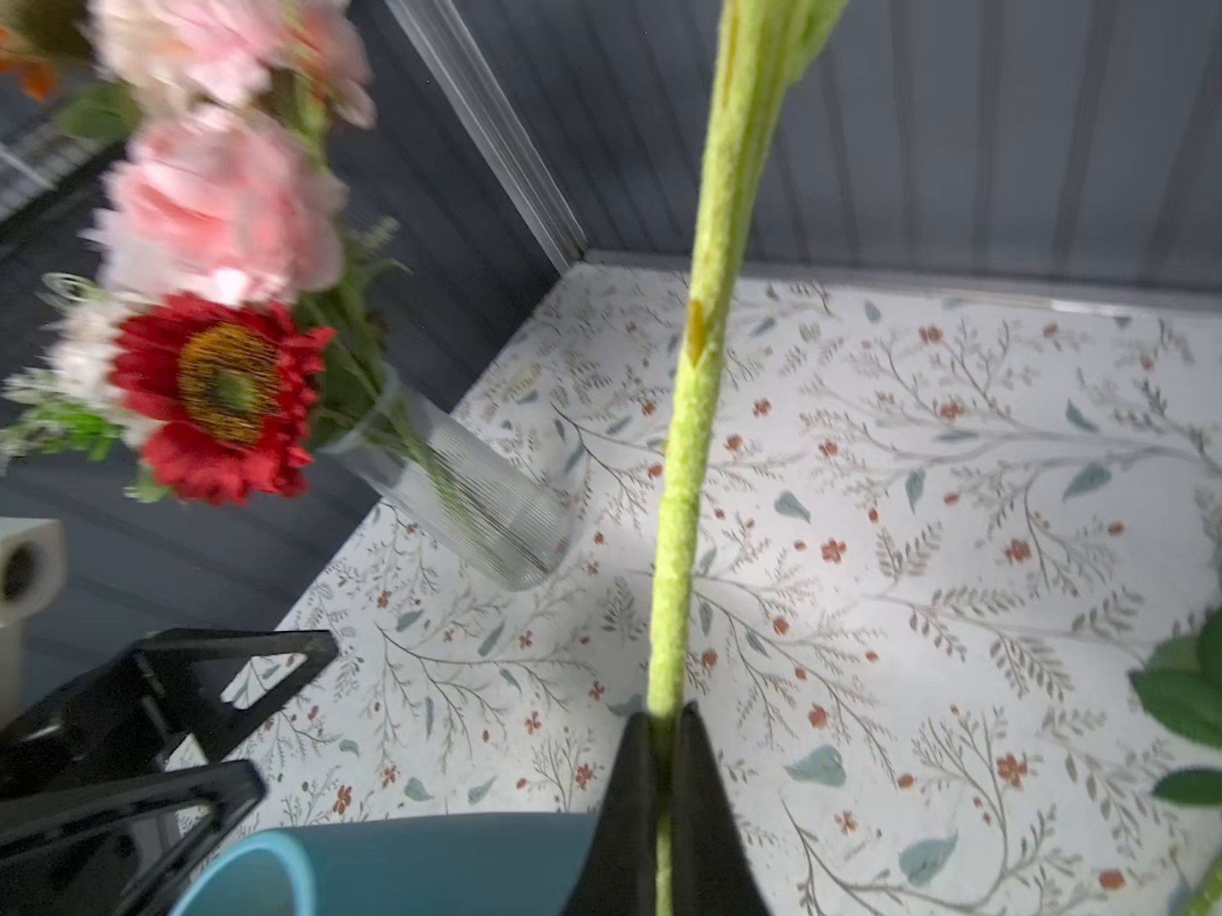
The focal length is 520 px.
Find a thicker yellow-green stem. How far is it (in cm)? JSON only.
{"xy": [748, 97], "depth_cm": 7.0}
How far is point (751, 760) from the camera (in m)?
0.309
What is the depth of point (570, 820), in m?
0.263
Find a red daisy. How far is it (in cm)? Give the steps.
Pixel: (212, 368)
Endpoints: (111, 380), (308, 414)
Apparent span = sqrt((308 - 111)^2 + (414 - 380)^2) = 200 px
Actual span ≈ 8.5 cm
Depth = focal length * actual span / apparent span = 520 * 8.5 / 200 = 22.1 cm
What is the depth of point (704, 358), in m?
0.077
